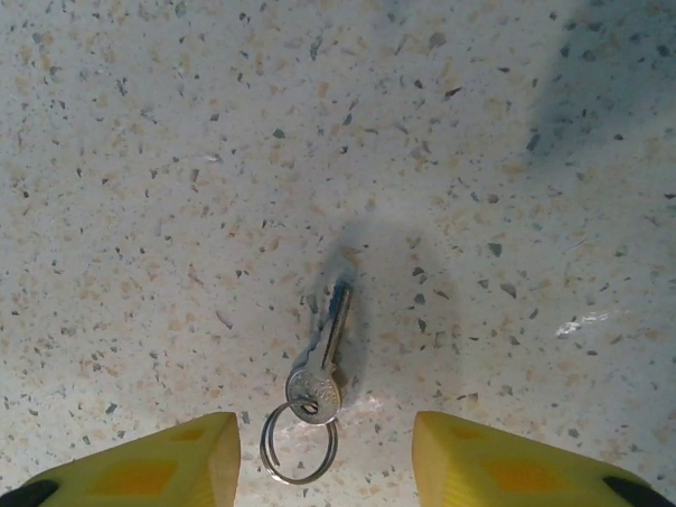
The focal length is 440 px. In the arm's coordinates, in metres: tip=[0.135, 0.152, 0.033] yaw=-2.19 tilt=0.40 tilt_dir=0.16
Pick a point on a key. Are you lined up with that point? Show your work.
Key: pixel (325, 341)
Where the gripper would land: (350, 389)
Error right in the picture ≈ -0.006 m
Error up in the picture ≈ 0.014 m
Picture right, in the arm's axes = (cos(yaw), sin(yaw)) = (cos(-2.19), sin(-2.19)) = (-0.580, -0.814)
Picture up, in the arm's axes = (-sin(yaw), cos(yaw)) = (0.814, -0.580)
Move = error right × picture right + error up × picture up = -0.006 × (-0.580, -0.814) + 0.014 × (0.814, -0.580) = (0.015, -0.003) m
Goal = tip + move = (0.135, 0.152) + (0.015, -0.003) = (0.150, 0.149) m
Length of the move = √(0.015² + (-0.003)²) = 0.015 m
Lined up (within 0.02 m)? 0.015 < 0.02, so yes
